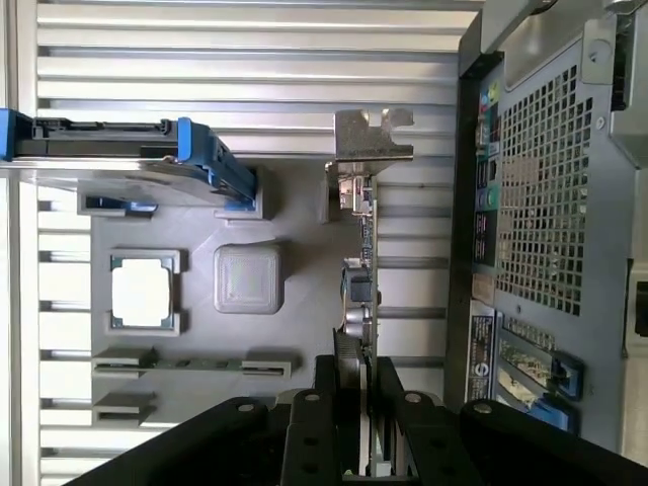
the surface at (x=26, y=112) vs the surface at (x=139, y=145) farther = The surface at (x=26, y=112).
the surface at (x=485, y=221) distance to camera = 27.5 cm.
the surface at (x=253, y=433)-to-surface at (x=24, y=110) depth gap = 21.4 cm.
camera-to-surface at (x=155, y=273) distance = 29.1 cm.
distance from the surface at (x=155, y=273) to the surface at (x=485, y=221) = 23.9 cm.
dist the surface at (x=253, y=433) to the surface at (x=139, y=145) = 11.7 cm.
